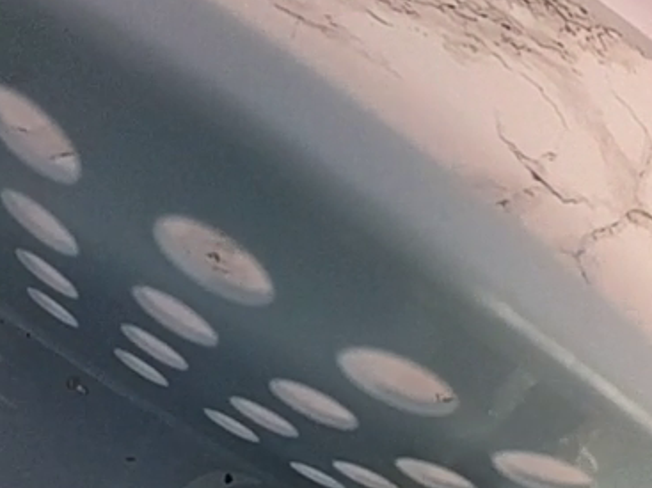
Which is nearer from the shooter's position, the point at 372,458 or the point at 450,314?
the point at 450,314

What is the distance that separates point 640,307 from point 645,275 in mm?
11

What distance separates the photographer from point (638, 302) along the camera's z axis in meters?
0.15

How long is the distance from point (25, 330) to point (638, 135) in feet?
0.60

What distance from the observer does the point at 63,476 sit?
87 millimetres

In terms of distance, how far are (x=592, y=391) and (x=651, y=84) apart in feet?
0.66

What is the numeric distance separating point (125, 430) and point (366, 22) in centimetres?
11.1

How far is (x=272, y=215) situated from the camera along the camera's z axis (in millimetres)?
31

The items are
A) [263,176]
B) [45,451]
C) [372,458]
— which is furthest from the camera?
[45,451]

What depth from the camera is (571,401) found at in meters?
0.03

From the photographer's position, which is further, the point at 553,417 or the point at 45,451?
the point at 45,451

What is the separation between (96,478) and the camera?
0.09m

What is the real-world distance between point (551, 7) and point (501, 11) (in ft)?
0.08

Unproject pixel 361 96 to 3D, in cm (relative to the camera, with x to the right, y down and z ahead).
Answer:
(0.8, -3.4, 13.7)

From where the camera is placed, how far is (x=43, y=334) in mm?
89

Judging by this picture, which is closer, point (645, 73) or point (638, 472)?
point (638, 472)

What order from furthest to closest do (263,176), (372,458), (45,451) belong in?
(45,451)
(372,458)
(263,176)

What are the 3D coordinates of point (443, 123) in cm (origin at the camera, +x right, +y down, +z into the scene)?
(2.9, -3.0, 14.4)

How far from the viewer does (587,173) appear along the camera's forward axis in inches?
6.34

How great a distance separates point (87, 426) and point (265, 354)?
59mm

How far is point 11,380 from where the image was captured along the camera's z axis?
0.290 ft

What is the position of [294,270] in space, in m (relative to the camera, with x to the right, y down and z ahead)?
(-0.002, 0.002, 0.034)

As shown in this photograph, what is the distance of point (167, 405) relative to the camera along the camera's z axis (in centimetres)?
9.0
